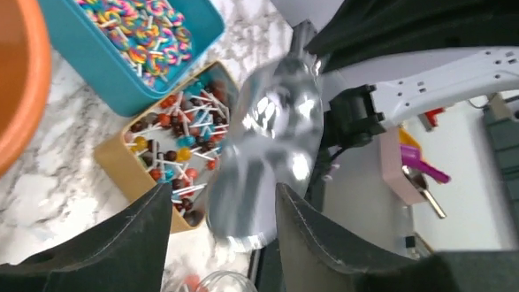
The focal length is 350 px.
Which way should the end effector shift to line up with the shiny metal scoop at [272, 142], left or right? right
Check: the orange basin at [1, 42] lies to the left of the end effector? Yes
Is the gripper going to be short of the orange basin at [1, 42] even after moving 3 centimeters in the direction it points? Yes
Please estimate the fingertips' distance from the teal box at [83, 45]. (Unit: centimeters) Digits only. 23.3
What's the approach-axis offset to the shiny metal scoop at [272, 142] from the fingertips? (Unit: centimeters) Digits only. 2.8
